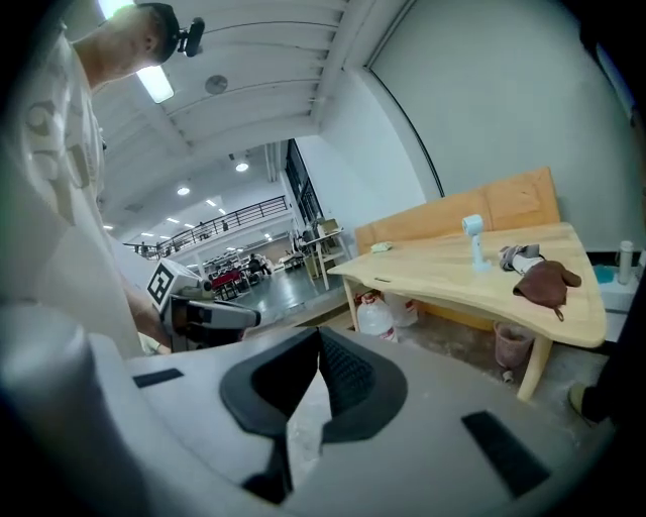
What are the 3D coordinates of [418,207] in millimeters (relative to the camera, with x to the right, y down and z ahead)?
(792, -369, 1096)

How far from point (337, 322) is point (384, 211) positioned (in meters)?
1.340

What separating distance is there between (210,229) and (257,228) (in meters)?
1.966

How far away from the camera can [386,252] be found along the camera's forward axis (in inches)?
45.22

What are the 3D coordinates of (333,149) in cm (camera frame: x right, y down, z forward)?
(18.0, -151.7, 199.7)

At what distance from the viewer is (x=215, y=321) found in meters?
0.167

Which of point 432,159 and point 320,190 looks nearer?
point 432,159

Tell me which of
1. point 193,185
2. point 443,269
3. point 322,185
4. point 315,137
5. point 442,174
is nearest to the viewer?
point 443,269

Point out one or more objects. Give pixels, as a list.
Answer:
- fan [472, 237]

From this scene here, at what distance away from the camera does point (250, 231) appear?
562.3 centimetres

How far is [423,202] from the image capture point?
3.511 ft

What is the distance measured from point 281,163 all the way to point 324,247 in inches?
180.31

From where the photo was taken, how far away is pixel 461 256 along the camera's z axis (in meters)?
0.512

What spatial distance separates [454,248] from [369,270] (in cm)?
47.8

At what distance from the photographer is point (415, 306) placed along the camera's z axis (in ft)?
4.067

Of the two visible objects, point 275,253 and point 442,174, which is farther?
point 275,253

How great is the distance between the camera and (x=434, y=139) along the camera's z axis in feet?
3.034

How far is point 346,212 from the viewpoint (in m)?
2.384
